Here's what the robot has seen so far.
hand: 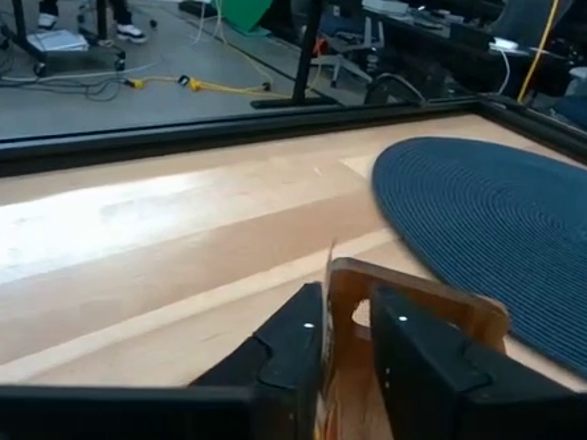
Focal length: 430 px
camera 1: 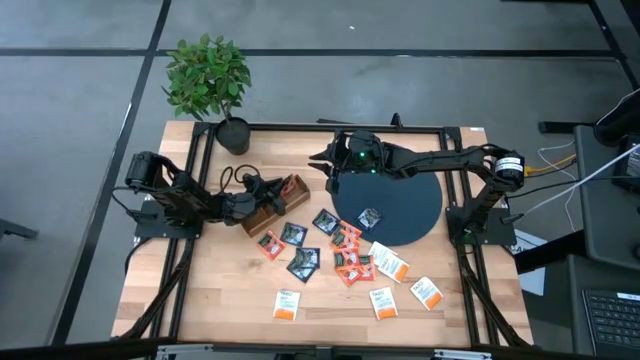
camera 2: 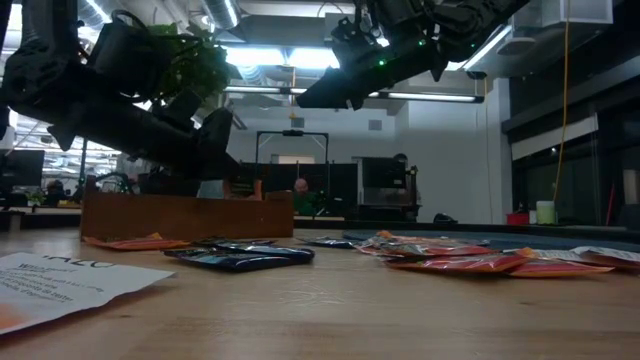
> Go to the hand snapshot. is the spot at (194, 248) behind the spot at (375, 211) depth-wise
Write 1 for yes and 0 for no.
0
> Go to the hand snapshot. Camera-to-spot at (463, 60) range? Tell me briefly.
The spot at (463, 60) is at a depth of 205.5 cm.
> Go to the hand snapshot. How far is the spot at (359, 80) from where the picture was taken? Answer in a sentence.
The distance between the camera and the spot at (359, 80) comes out to 370.2 cm.
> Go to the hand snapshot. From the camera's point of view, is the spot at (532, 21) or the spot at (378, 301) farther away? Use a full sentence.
Of the spot at (378, 301) and the spot at (532, 21), the one with the larger depth is the spot at (532, 21).
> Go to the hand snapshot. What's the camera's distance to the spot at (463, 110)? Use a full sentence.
The spot at (463, 110) appears at a camera distance of 62.8 cm.
